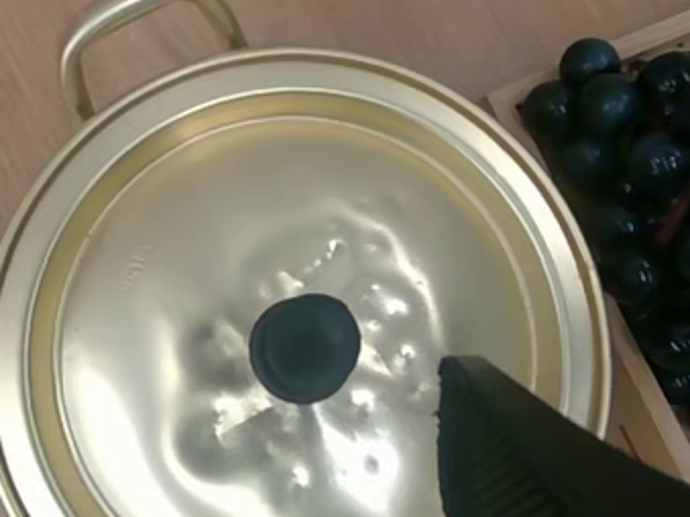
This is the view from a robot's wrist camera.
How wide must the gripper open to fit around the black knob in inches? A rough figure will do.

1 in

